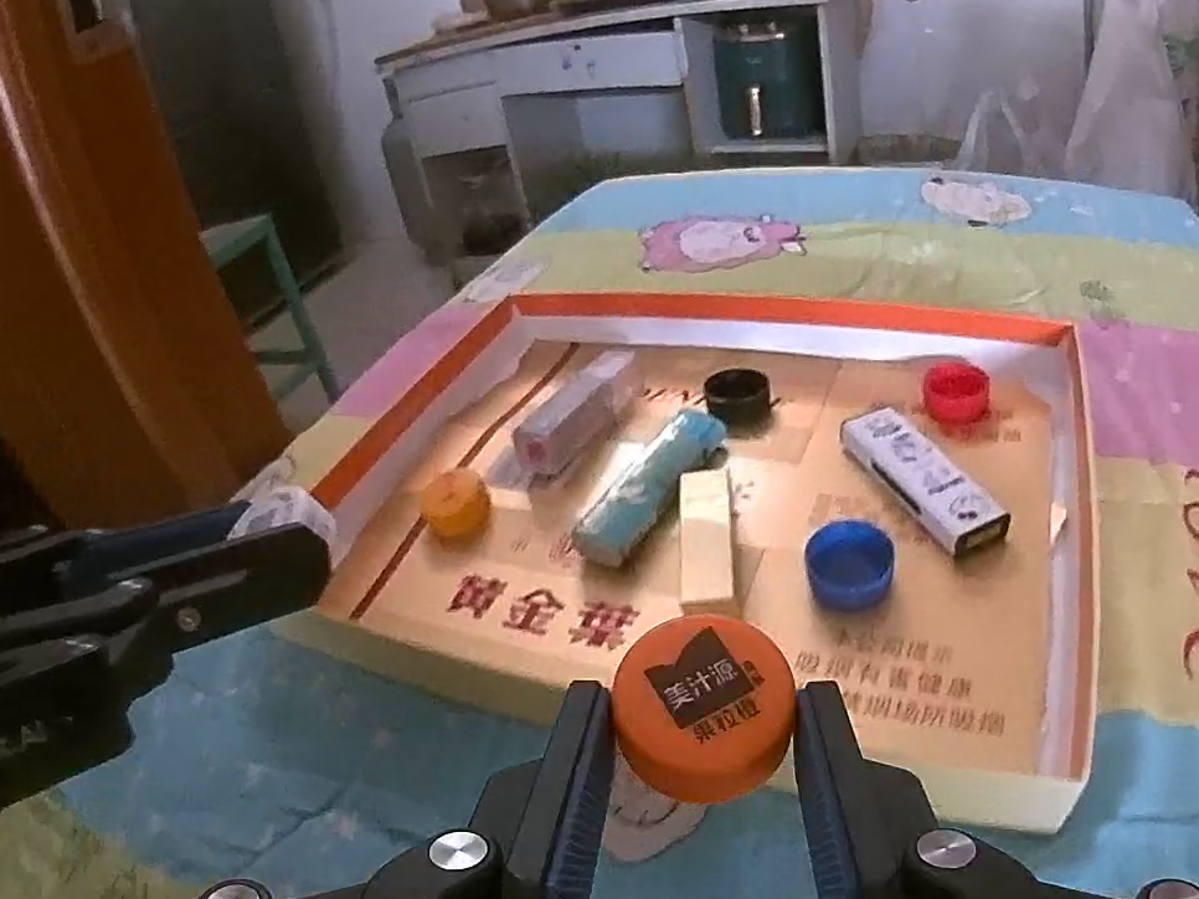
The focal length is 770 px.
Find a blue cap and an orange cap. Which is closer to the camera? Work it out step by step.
Blue cap: at (850, 559), depth ≈ 25.9 cm
Orange cap: at (706, 688), depth ≈ 11.9 cm
Depths: 11.9 < 25.9
Closer to the camera: orange cap
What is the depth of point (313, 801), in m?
0.22
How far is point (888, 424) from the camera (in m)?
0.30
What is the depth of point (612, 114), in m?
1.92
